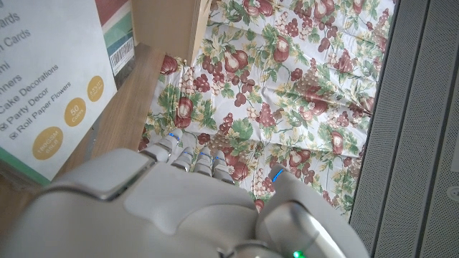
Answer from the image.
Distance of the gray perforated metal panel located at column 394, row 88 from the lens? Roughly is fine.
45 inches.

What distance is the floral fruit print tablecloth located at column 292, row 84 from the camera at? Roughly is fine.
25 inches.

